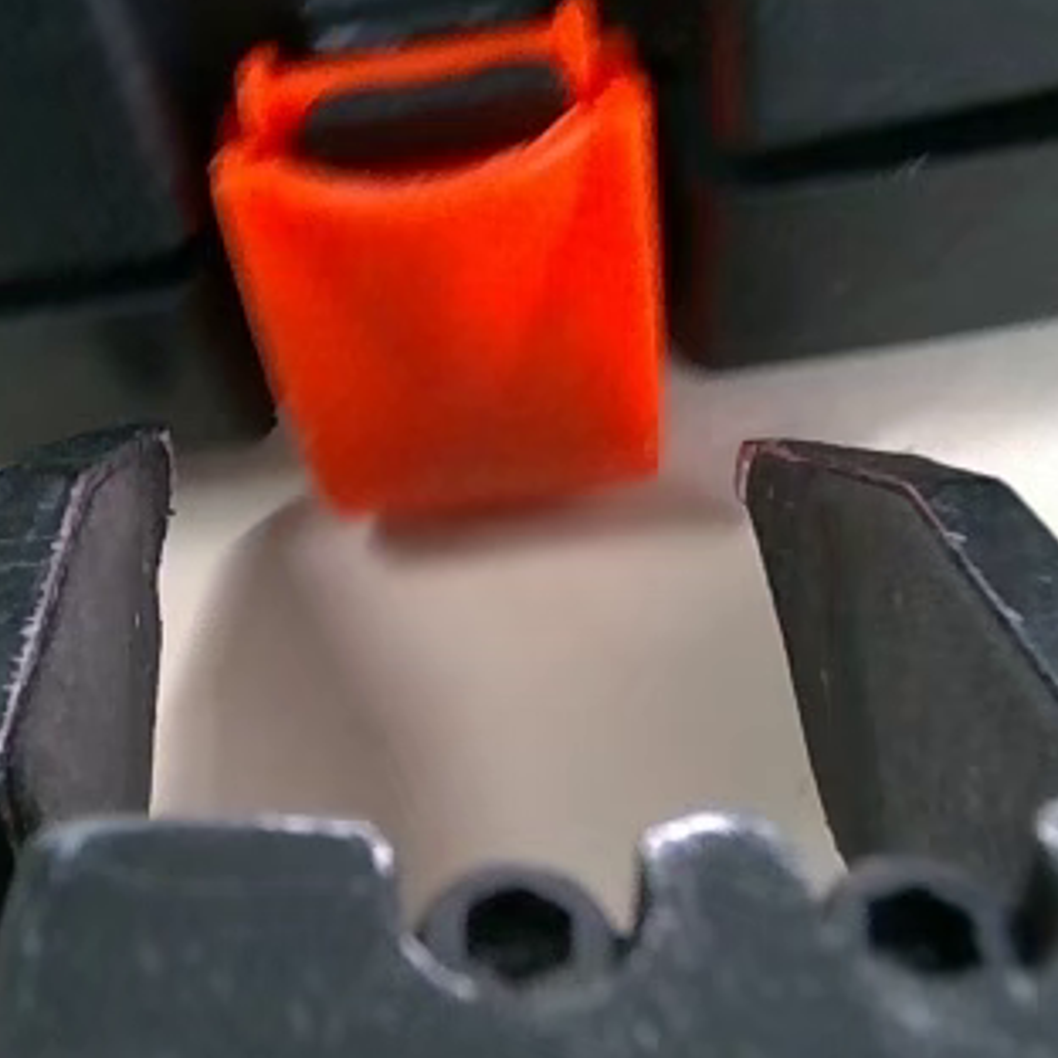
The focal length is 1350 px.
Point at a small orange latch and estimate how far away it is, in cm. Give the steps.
Position in the image: (452, 269)
Edge pixels: (245, 302), (659, 230)
Apparent size = √((659 - 245)² + (302 - 230)²) = 420 px
Real size ≈ 2.7 cm
Distance from the camera = focal length × real size / apparent size = 1350 × 2.7 / 420 = 8.7 cm
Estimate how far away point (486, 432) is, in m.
0.096
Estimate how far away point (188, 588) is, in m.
0.112
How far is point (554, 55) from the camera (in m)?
0.085
